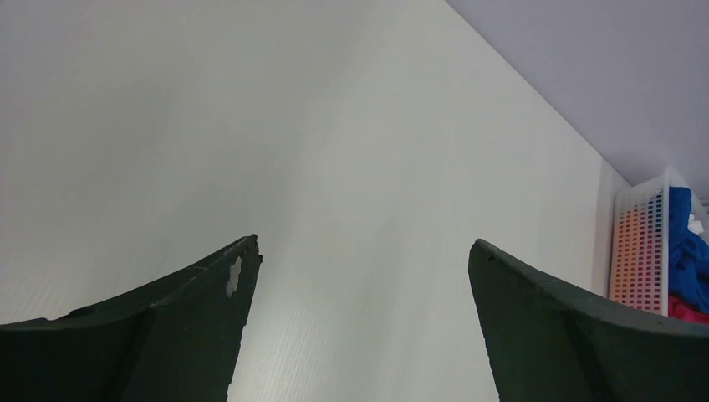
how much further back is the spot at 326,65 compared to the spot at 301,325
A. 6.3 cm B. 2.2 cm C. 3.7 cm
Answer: A. 6.3 cm
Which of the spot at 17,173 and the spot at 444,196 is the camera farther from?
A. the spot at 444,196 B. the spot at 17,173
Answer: A. the spot at 444,196
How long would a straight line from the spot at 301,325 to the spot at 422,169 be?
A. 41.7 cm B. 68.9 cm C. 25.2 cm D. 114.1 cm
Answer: C. 25.2 cm
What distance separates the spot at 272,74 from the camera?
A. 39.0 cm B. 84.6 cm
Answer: A. 39.0 cm
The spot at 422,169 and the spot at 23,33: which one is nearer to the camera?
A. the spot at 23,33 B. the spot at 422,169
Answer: A. the spot at 23,33
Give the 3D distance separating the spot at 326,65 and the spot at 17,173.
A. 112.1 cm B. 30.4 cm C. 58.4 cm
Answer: B. 30.4 cm
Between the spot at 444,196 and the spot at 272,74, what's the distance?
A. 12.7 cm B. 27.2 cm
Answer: B. 27.2 cm
